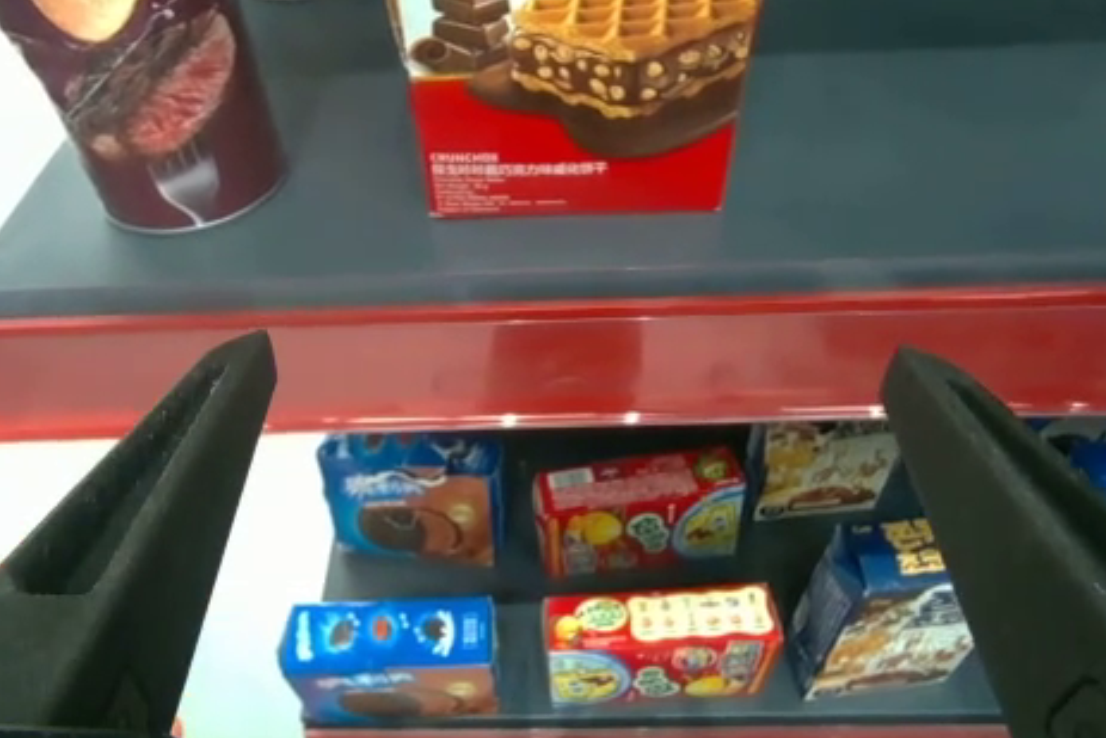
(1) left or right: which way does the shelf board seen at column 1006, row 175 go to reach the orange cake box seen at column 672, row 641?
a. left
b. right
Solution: a.
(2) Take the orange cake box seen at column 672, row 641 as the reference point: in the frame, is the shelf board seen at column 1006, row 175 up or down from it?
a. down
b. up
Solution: b.
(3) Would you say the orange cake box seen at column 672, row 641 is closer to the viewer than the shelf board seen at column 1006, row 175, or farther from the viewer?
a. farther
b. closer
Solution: a.
